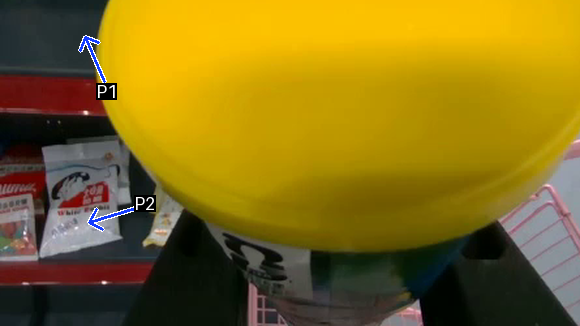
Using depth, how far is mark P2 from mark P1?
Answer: approximately 38.1 centimetres
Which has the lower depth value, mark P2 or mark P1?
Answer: mark P1
